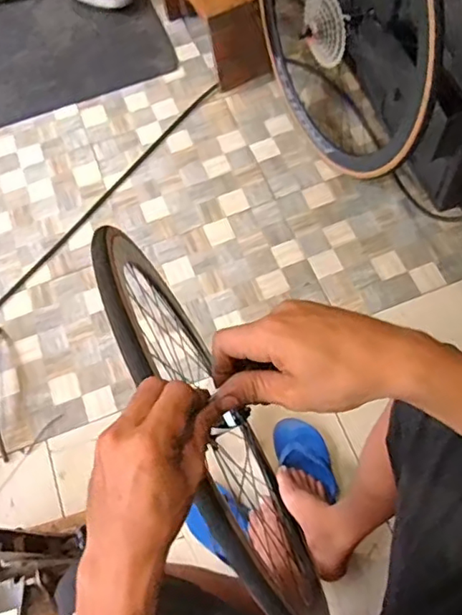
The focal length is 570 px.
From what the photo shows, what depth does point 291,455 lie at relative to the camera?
3.613 ft

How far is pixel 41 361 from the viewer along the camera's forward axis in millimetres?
1335

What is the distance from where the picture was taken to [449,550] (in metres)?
0.56

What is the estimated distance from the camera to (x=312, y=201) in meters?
1.47

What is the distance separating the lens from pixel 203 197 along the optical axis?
1494 millimetres

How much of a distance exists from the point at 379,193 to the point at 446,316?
1.191 feet

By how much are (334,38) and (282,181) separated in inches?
15.15

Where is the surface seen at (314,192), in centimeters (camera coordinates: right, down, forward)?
(21.5, -29.2, 148.0)

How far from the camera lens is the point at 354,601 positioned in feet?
3.25

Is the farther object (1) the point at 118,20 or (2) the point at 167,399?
(1) the point at 118,20

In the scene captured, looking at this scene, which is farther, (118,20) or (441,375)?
(118,20)

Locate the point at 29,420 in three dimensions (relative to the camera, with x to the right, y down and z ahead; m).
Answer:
(-0.440, 0.249, 1.247)

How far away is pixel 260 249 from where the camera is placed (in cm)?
140.3

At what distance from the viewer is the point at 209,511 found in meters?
0.53

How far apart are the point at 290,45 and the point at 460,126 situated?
0.72 m

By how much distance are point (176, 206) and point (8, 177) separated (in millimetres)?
475

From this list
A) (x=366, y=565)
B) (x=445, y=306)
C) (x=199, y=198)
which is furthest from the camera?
(x=199, y=198)

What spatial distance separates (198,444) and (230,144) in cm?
129.1

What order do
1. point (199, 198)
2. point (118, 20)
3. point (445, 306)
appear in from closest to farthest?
1. point (445, 306)
2. point (199, 198)
3. point (118, 20)

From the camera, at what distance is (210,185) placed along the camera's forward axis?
4.962 feet

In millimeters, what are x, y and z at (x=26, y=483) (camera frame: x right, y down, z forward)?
(-431, 374, 1194)

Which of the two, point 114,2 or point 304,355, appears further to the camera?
point 114,2

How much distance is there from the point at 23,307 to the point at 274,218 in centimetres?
65.2
